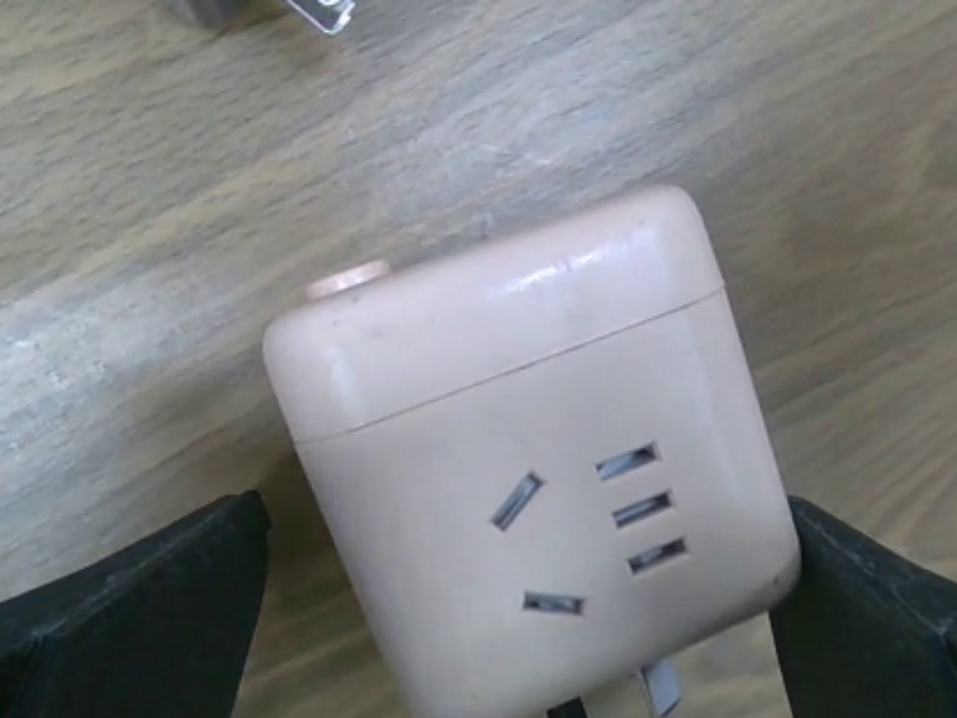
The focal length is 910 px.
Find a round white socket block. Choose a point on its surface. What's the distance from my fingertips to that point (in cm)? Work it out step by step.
Where the fingertips would meet: pixel (512, 514), depth ≈ 14.9 cm
Round white socket block: pixel (523, 414), depth ≈ 10.6 cm
Ahead = object depth - fingertip depth = 10.6 - 14.9 = -4.3 cm
Right of the fingertips ≈ 0.3 cm
Down from the fingertips ≈ -1.6 cm
Total distance = sqrt(ahead^2 + right^2 + down^2) = sqrt((-4.3)^2 + 0.3^2 + (-1.6)^2) = 4.6 cm
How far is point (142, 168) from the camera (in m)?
0.146
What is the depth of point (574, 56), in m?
0.159
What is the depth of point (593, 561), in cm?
10.9
